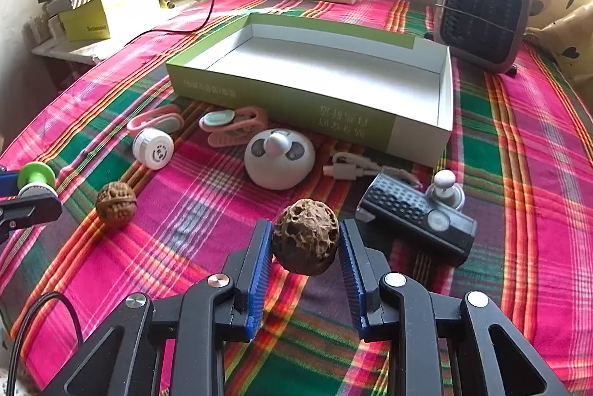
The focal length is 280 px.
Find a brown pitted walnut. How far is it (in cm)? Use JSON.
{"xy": [305, 232], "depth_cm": 10.4}
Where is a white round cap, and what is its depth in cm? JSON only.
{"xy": [153, 146], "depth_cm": 17.3}
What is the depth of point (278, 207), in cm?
16.6
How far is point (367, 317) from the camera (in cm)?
6.8
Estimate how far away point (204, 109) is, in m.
0.23
